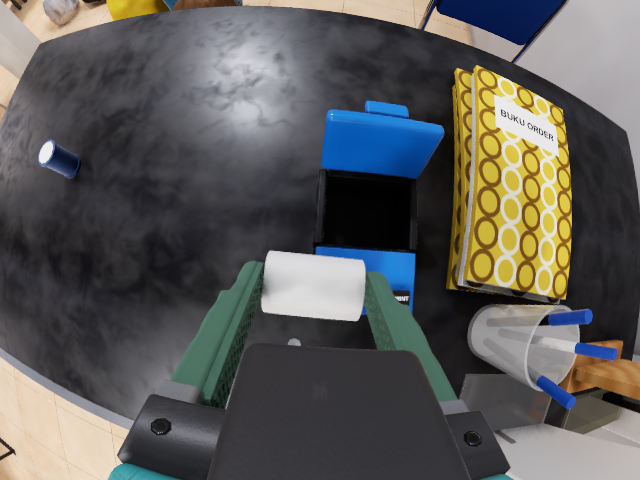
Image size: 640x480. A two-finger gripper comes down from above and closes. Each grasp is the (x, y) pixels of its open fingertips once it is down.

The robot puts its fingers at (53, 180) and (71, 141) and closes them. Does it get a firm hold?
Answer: Yes

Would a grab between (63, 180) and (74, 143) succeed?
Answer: Yes

